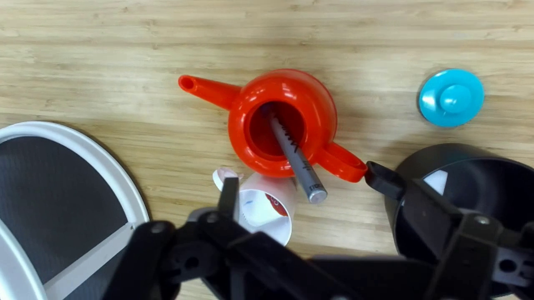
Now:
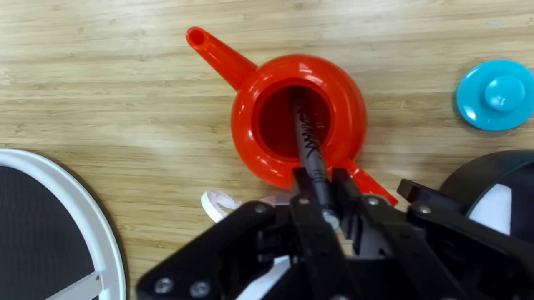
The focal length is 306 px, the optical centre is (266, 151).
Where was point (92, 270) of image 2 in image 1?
[126, 221]
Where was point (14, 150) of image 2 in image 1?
[48, 123]
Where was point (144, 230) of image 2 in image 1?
[164, 190]
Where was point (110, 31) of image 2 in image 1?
[124, 18]
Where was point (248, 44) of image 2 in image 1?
[248, 40]
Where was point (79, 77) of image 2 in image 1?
[98, 60]
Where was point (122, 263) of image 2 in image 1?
[147, 215]
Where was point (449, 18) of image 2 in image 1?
[422, 28]
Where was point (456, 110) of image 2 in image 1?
[418, 107]
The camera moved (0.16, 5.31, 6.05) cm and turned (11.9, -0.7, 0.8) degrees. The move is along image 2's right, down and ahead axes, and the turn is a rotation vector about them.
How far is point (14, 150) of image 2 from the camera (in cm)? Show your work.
In image 1: (48, 123)
Lens distortion: small
With the camera's turn undone = (48, 123) rotated by (-11.9, 0.7, -0.8) degrees = (53, 190)
Disparity in y = 190 - 150 = 40 px
Pixels from centre = 190 - 151 = 39 px
Depth = (focal length * move down - pixels from centre * move ahead) / disparity = (306 * 5.31 - 39 * 6.05) / 40 = (1624.86 - 235.95) / 40 = 1388.91 / 40 = 34.7 cm
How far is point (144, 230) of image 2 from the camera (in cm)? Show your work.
In image 1: (164, 190)
Lens distortion: small
With the camera's turn undone = (164, 190) rotated by (-11.9, 0.7, -0.8) degrees = (164, 259)
Disparity in y = 259 - 230 = 29 px
Pixels from centre = 259 - 151 = 108 px
Depth = (focal length * move down - pixels from centre * move ahead) / disparity = (306 * 5.31 - 108 * 6.05) / 29 = (1624.86 - 653.4) / 29 = 971.46 / 29 = 33.5 cm
